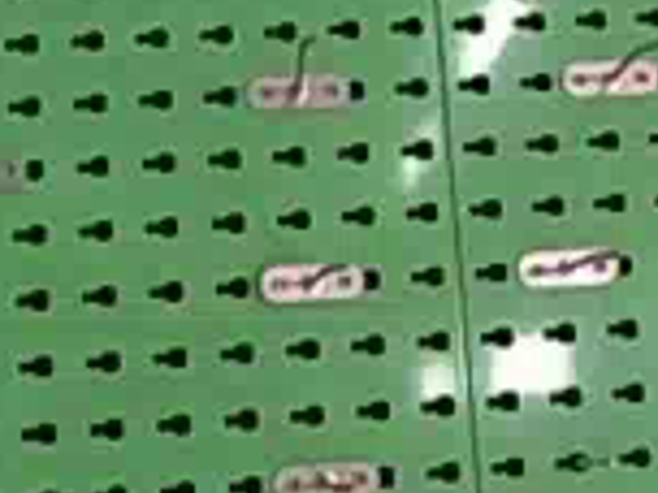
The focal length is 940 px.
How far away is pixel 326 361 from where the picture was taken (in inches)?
30.82

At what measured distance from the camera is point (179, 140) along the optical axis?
2.638 feet

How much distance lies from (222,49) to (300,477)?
37.2 cm

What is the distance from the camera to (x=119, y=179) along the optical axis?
0.792 m

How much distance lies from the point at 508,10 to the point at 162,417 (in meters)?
0.467

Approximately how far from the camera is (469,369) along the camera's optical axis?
79.5 centimetres

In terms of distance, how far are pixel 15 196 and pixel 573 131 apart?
485 millimetres

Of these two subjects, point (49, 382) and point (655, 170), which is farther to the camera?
point (655, 170)

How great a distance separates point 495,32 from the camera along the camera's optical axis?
852 millimetres

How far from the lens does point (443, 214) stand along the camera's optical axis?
32.13 inches

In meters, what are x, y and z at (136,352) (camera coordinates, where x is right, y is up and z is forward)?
(-0.161, -0.089, 0.768)

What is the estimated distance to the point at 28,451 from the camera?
2.439 feet

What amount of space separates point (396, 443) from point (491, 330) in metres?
0.131

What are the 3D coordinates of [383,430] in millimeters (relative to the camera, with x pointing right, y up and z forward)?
(45, -155, 778)

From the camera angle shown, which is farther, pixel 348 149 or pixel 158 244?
pixel 348 149

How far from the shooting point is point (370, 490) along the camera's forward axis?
2.516 feet

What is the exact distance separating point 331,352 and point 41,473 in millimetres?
260

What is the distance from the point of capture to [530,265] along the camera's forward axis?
2.680 ft

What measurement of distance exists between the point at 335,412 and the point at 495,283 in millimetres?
185

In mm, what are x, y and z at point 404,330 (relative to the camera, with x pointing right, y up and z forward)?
(63, -73, 795)

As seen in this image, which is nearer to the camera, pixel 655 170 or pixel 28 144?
pixel 28 144
